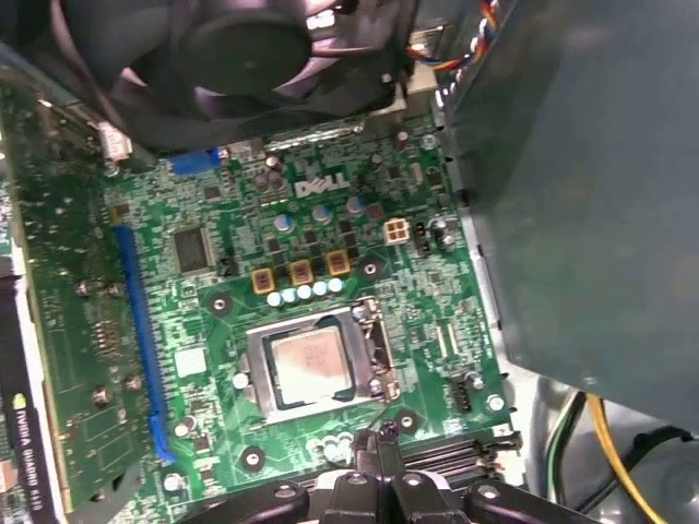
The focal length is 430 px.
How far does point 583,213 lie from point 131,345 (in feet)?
0.603

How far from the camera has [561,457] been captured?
0.654 ft

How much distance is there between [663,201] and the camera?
0.095 metres

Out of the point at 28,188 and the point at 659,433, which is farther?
the point at 659,433

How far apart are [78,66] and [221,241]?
0.108 m

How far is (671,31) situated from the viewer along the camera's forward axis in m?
0.084

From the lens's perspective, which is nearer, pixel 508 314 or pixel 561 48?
pixel 561 48

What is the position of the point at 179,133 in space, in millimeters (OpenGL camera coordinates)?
(-60, 48, -153)

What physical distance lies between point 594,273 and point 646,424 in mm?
143

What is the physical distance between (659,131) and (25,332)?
0.184 m

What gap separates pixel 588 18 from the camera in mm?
105

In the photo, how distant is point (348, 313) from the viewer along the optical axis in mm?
207

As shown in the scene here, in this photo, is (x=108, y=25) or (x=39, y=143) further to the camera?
(x=39, y=143)

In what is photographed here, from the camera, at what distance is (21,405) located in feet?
0.448

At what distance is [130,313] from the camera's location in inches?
7.70

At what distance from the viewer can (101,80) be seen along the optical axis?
12.0cm

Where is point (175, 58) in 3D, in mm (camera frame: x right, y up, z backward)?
(-46, 56, -114)
